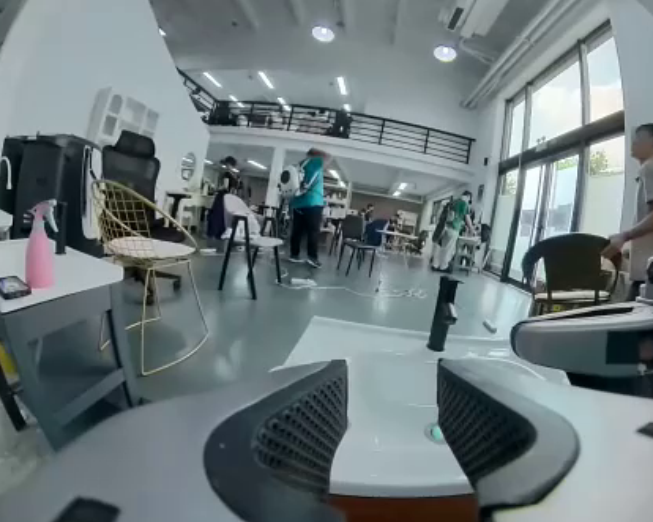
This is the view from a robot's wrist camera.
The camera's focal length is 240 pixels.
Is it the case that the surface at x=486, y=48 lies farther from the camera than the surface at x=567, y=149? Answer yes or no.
Yes.
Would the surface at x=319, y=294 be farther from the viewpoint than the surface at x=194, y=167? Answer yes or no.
No.
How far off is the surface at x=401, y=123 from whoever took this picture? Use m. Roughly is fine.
The distance between the lens and the surface at x=401, y=123 is 5.4 m.
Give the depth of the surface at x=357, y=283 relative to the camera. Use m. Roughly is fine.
From the viewpoint of this photo, the surface at x=357, y=283 is 2.8 m away.
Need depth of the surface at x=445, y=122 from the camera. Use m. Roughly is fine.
From the lens, the surface at x=445, y=122 is about 5.1 m away.
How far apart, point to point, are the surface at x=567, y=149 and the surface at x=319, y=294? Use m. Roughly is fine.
A straight line from the surface at x=567, y=149 to the surface at x=319, y=294 would be 4.0 m long.
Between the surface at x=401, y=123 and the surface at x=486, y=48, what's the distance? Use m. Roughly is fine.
Measured in 3D, the distance from the surface at x=401, y=123 to the surface at x=486, y=48 is 2.8 m.
